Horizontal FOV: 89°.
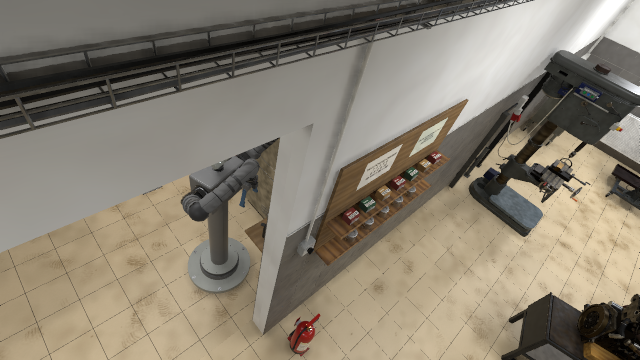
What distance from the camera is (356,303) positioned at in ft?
9.885

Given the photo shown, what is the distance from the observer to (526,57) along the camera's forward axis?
2584mm

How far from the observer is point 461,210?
4.094 meters

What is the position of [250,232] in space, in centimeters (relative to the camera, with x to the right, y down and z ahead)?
(-47.6, 36.0, 224.9)

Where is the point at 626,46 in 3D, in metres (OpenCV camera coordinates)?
(4.710, -2.052, 5.043)

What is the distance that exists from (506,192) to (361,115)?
3770 millimetres

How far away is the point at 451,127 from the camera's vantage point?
2.415m

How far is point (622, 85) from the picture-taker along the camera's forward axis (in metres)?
2.891

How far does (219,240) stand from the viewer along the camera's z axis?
2.552 m

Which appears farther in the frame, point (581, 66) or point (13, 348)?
point (581, 66)

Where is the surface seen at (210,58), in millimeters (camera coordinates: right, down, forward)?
(-192, -213, 576)

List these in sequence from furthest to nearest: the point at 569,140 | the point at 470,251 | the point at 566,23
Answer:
the point at 569,140
the point at 470,251
the point at 566,23

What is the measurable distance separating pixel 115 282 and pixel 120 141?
2.612 metres

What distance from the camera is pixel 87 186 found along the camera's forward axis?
65.7cm

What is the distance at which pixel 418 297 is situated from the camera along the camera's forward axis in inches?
125.24

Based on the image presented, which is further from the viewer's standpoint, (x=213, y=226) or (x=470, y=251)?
(x=470, y=251)

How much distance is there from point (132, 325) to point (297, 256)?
5.275ft

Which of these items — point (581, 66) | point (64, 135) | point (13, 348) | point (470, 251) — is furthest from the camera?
point (470, 251)

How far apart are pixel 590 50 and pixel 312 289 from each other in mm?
5943

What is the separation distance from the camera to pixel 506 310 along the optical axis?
129.26 inches

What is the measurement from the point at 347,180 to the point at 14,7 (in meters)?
1.296

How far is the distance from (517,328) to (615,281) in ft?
5.553

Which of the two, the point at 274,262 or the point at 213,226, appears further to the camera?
the point at 213,226
